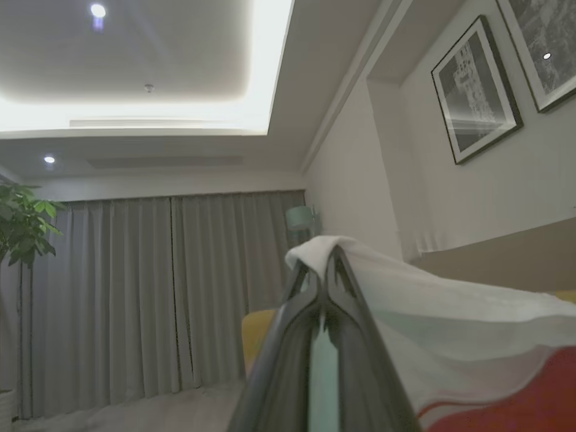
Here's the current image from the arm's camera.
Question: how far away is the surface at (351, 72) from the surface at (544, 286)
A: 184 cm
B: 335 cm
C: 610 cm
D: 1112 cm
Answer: A

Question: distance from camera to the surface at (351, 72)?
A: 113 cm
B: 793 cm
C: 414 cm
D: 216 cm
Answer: D

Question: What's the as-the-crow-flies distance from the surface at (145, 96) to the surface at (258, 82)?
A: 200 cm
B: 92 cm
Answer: B

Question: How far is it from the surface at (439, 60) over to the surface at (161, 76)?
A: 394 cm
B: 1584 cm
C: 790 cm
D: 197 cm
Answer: D

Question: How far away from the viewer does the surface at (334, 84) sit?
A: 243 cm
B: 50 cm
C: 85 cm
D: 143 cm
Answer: A

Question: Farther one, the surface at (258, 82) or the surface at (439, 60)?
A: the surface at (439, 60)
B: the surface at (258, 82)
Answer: B

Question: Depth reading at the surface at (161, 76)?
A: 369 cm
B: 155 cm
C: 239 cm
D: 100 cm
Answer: C

